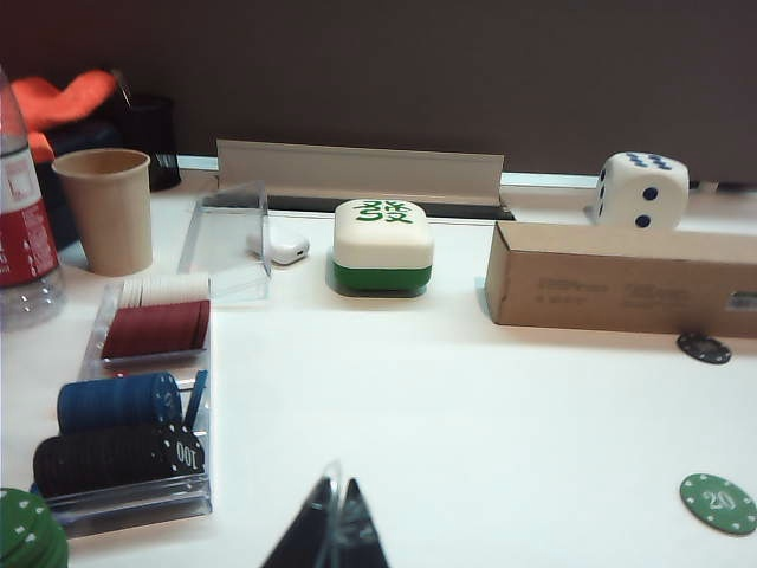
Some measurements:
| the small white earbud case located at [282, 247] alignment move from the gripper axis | 95 mm to the left and 134 mm down |
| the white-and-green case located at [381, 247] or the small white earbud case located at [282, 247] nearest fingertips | The white-and-green case |
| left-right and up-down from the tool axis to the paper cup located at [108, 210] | 224 mm to the left and 81 mm down |
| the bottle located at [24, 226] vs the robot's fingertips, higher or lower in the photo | Higher |
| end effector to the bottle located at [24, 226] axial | 277 mm |
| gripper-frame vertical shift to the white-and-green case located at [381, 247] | 108 mm down |
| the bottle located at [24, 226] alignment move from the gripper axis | 244 mm to the left and 65 mm down |
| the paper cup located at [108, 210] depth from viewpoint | 443 mm |
